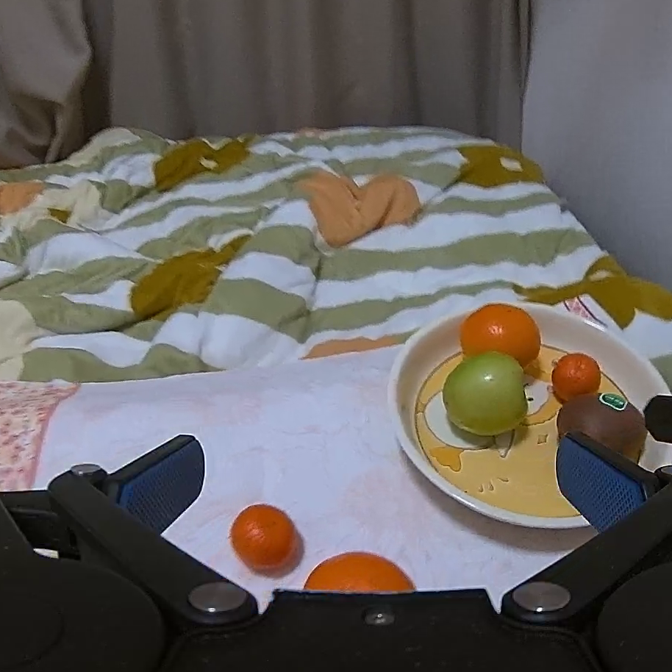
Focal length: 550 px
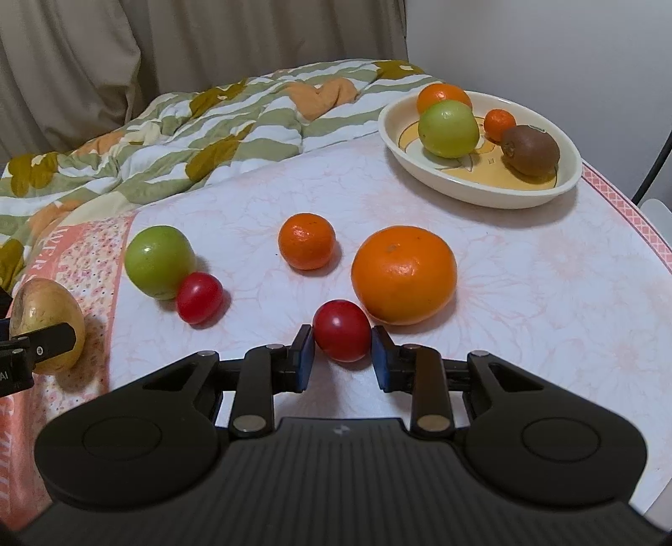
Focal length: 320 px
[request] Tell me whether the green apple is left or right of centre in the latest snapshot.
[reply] Left.
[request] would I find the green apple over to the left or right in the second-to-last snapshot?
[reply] Right.
